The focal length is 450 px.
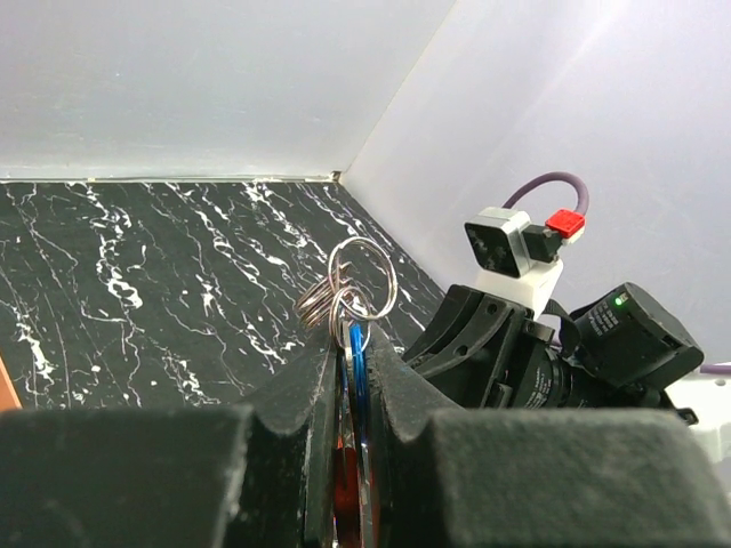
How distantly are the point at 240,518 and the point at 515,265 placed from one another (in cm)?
28.4

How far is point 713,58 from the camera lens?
23.44 inches

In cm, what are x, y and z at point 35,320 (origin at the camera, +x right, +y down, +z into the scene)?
(-28.0, 3.8, 38.6)

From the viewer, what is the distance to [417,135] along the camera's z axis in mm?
877

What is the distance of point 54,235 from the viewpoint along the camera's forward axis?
46.1 centimetres

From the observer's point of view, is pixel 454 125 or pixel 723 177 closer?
pixel 723 177

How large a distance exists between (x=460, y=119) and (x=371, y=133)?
20.0 cm

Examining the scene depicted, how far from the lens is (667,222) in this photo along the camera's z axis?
65.7 cm

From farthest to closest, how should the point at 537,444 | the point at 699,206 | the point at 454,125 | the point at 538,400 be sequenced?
the point at 454,125, the point at 699,206, the point at 538,400, the point at 537,444

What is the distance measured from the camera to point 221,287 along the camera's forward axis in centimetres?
53.7

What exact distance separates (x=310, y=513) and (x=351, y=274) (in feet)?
2.10

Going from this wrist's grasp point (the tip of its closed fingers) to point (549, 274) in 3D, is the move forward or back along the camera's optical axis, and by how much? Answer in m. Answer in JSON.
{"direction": "forward", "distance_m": 0.141}

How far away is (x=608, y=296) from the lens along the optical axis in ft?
1.01

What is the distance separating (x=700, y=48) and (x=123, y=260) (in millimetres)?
787

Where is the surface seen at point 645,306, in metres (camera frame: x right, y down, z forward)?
(0.190, 0.019, 0.292)

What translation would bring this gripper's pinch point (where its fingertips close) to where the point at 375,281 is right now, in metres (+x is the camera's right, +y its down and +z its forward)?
(0.031, -0.012, 0.575)

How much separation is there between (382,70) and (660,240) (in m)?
0.55

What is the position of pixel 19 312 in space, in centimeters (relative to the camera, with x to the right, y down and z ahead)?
(-29.3, 3.1, 38.4)

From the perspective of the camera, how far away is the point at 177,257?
0.53 m

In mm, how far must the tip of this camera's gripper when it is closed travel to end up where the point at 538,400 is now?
200

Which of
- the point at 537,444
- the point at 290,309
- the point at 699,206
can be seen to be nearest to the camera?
the point at 537,444

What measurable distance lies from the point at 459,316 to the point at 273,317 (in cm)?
30.2

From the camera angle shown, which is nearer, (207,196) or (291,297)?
(291,297)

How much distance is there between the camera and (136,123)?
0.57 meters

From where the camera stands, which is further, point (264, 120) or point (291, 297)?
point (264, 120)

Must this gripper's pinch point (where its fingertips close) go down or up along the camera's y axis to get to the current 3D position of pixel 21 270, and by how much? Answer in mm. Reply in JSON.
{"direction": "up", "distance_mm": 25}

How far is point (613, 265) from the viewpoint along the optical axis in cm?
72.5
